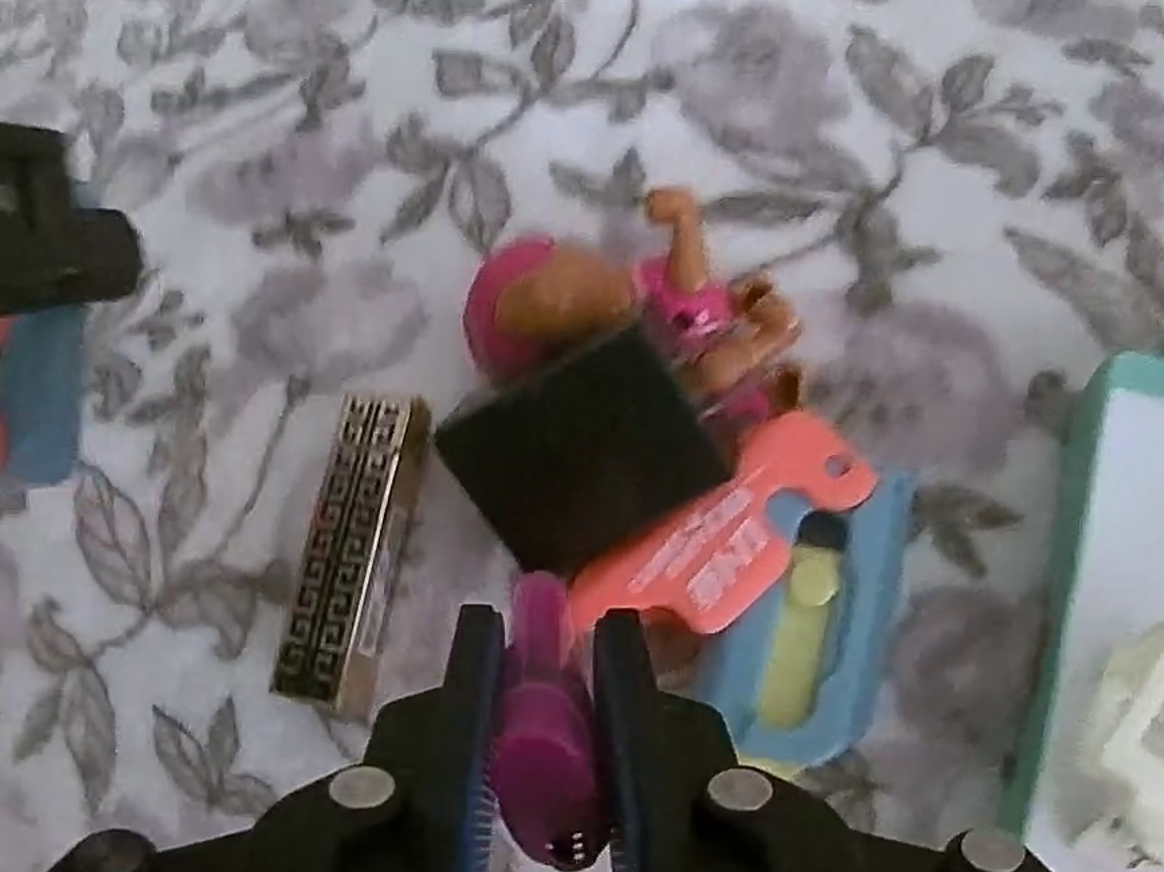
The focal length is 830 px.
Compared to the magenta tube, does the blue holder at (794, 609) lie to the left or the right in this wrist-camera image?
1) left
2) right

2

Compared to the blue holder at (794, 609), is the pink doll down or up on screen?
1) up
2) down

1

Camera-relative depth: does the black cube plug move closer or farther to get to the magenta tube?
1) farther
2) closer

2

